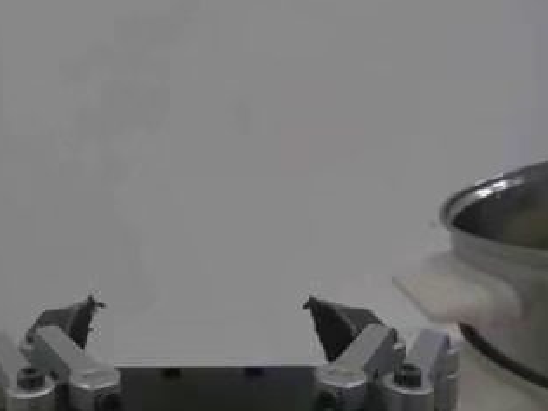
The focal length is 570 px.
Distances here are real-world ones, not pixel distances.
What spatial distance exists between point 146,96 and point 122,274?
216mm

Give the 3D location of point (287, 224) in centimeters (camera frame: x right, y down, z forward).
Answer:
(1.3, 2.3, 71.2)

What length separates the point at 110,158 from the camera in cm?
64.5

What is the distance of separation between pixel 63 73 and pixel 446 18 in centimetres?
45.7

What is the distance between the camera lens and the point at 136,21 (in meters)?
0.625

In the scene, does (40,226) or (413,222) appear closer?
(40,226)

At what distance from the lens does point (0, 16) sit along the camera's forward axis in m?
0.587

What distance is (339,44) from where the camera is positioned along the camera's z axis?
0.687 meters

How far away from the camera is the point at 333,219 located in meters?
0.725

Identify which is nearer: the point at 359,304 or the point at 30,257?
the point at 30,257

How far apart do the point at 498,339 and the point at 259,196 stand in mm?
392

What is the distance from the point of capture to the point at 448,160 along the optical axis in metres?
0.747

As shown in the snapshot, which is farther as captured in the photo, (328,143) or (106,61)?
(328,143)

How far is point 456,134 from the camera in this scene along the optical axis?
29.27 inches

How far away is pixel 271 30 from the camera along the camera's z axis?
66.5 centimetres

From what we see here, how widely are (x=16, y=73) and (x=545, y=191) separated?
0.528 m

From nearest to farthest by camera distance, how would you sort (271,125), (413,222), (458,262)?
(458,262)
(271,125)
(413,222)

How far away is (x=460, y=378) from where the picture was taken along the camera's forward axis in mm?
370

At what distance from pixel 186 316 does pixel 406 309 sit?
0.916 feet

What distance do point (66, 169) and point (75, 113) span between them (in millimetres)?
65

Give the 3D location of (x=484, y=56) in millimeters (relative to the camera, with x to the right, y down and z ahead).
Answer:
(250, -181, 733)

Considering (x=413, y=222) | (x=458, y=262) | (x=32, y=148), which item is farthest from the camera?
(x=413, y=222)

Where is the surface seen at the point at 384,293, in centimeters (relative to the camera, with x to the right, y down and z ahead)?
(13.4, 11.0, 75.7)
